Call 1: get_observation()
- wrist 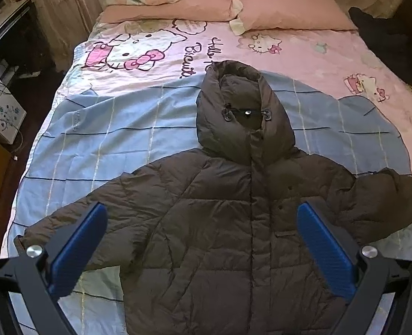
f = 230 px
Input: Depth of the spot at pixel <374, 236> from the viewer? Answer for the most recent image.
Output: 480 millimeters
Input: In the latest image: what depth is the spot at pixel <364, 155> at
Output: 632 millimeters
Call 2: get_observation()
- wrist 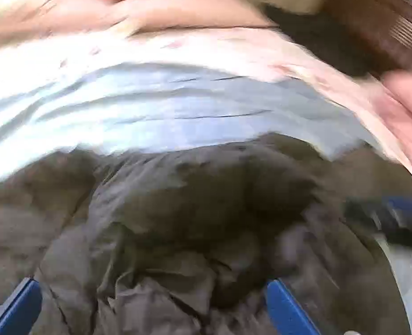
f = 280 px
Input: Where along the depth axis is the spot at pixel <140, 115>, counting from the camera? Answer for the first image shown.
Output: 677 millimeters
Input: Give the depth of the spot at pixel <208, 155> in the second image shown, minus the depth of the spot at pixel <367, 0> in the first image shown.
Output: -614 millimeters
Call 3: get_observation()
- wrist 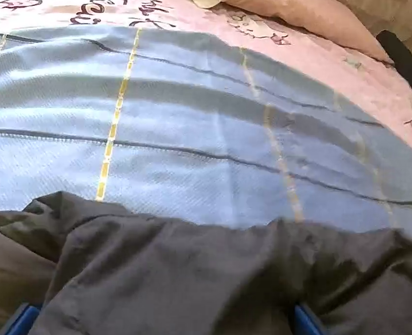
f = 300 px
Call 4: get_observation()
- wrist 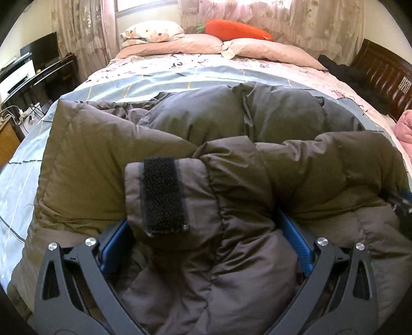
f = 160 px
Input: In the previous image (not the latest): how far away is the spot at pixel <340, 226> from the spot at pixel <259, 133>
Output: 124 millimeters
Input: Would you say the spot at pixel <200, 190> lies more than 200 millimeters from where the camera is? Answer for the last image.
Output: no
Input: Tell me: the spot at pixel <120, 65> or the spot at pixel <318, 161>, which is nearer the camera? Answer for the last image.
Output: the spot at pixel <318, 161>
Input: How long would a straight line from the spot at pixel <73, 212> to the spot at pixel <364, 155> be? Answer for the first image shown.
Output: 887 millimeters
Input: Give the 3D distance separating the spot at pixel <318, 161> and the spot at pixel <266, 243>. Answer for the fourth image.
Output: 63 millimeters
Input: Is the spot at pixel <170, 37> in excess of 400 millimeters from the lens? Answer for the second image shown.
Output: yes
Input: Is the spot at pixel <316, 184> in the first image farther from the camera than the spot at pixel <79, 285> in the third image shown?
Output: yes
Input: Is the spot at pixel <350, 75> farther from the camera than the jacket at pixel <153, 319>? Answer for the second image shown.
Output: yes
